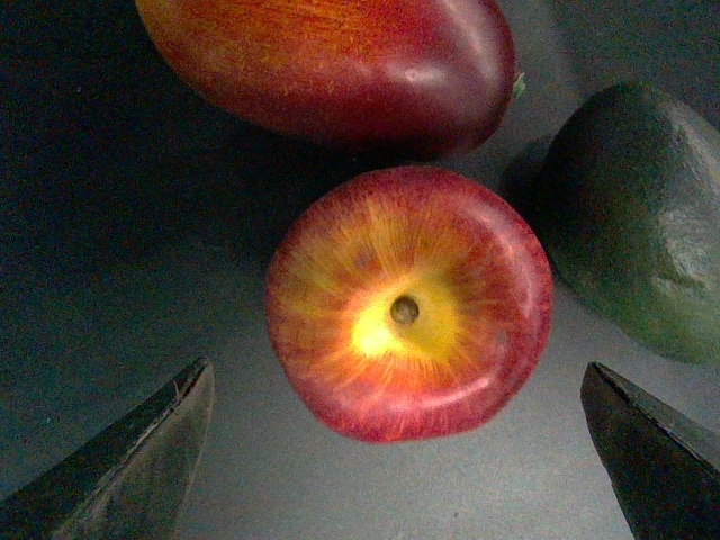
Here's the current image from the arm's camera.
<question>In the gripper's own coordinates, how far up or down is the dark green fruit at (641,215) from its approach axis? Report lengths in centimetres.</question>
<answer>Up: 2.5 centimetres.</answer>
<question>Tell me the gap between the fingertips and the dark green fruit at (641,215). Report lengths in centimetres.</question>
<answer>7.9 centimetres.</answer>
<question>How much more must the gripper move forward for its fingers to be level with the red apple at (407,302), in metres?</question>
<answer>0.008 metres.</answer>
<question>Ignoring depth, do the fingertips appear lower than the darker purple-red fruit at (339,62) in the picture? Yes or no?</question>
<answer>Yes.</answer>
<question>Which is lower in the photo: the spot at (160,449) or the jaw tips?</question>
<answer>The spot at (160,449).</answer>
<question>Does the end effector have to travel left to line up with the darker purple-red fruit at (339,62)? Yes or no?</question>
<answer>Yes.</answer>
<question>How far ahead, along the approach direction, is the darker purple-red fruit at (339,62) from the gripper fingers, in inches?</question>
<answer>1.4 inches.</answer>
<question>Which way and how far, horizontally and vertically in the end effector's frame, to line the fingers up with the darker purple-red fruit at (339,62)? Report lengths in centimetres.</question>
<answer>Left: 1.3 centimetres and up: 6.1 centimetres.</answer>
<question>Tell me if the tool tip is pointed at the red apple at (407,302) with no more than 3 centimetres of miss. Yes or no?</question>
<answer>Yes.</answer>
